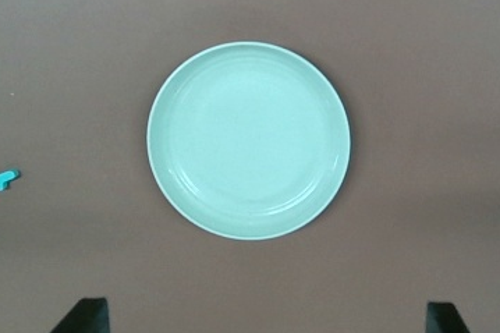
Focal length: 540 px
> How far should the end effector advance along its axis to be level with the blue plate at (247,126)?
Roughly 381 mm.
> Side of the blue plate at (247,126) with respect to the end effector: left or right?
Left, no doubt.
